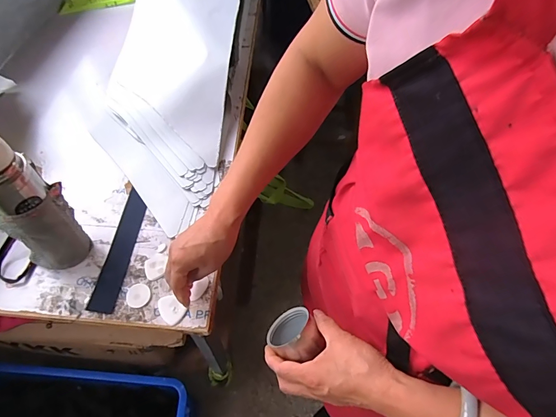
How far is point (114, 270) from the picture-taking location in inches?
20.66

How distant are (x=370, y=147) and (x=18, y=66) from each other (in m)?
0.858

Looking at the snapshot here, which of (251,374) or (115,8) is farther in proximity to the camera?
(251,374)

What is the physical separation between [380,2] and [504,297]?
21.4 centimetres

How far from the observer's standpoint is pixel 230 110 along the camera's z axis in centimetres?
73.7

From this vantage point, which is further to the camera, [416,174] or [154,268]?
[154,268]

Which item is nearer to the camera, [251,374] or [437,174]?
[437,174]

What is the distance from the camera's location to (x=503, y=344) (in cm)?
23.2

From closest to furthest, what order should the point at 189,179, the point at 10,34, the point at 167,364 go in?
the point at 189,179
the point at 10,34
the point at 167,364

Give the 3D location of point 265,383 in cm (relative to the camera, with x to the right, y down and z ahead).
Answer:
(-4.4, 56.4, 112.4)

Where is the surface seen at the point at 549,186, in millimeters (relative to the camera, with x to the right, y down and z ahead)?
(146, -12, 202)

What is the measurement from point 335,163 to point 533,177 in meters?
1.311

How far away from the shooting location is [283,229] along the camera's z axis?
1402 mm

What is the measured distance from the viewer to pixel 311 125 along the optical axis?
432 mm

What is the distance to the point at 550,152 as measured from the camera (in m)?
0.197

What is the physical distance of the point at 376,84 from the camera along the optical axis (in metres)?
0.275

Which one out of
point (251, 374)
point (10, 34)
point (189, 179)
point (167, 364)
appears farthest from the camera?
point (251, 374)

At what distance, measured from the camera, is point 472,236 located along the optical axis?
23.9 centimetres

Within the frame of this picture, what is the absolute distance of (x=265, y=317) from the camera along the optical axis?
1254 millimetres

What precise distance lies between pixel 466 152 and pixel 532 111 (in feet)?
0.134

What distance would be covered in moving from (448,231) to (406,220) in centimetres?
3.0

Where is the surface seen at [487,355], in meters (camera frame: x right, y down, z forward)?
(0.136, 0.096, 0.241)

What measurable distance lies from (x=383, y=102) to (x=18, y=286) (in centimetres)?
55.8
